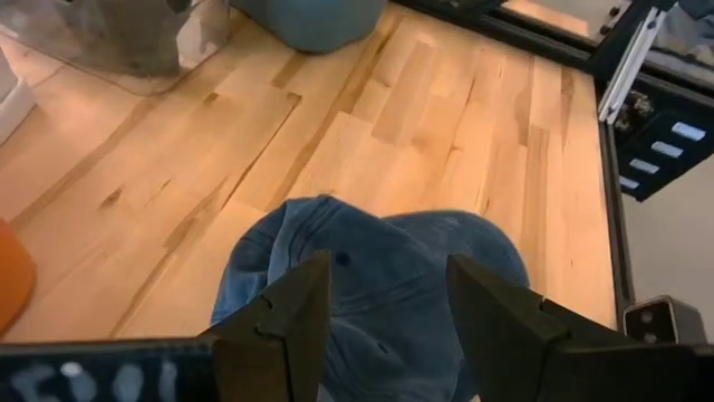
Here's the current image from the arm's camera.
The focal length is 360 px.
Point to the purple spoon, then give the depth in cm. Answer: not in this picture
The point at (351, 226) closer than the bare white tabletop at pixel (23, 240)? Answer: not in this picture
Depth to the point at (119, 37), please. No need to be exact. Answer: 36 centimeters
